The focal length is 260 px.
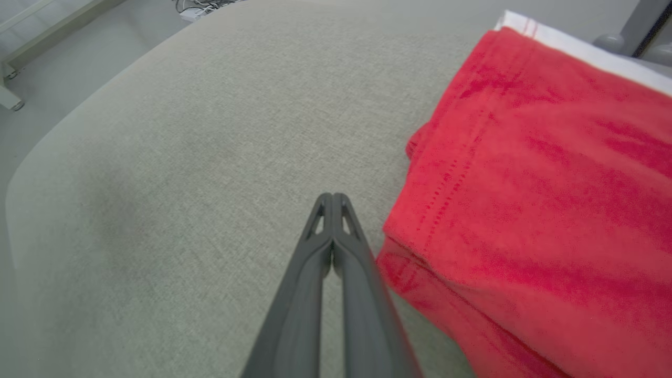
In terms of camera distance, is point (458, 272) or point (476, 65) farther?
point (476, 65)

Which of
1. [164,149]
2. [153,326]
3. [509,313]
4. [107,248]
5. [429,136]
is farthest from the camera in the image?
[164,149]

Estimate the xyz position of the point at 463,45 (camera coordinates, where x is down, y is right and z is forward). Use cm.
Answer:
(-13.1, 12.1, 23.9)

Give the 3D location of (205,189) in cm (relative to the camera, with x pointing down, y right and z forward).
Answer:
(0.3, -9.8, 19.4)

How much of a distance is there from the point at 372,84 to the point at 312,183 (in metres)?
0.11

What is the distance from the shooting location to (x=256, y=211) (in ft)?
0.57

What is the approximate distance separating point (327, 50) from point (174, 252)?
9.18 inches

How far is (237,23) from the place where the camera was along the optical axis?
36.6cm

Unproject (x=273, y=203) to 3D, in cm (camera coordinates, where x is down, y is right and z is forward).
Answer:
(1.2, -4.1, 17.4)

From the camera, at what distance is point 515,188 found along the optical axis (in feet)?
0.32

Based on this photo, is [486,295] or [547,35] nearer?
[486,295]

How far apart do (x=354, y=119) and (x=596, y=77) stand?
137mm

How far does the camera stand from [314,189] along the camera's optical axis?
0.566 ft

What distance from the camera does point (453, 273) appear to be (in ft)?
0.30

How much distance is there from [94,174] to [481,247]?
0.32 meters

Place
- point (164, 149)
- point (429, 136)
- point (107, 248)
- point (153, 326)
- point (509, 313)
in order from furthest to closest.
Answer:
point (164, 149), point (107, 248), point (153, 326), point (429, 136), point (509, 313)

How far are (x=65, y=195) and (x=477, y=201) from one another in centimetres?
34.2

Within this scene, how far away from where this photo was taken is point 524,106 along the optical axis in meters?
0.11

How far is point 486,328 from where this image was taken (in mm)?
92

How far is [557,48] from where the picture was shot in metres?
0.12

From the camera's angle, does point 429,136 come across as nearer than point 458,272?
No

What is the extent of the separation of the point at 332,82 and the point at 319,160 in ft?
0.29

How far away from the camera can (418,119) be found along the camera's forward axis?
0.19m
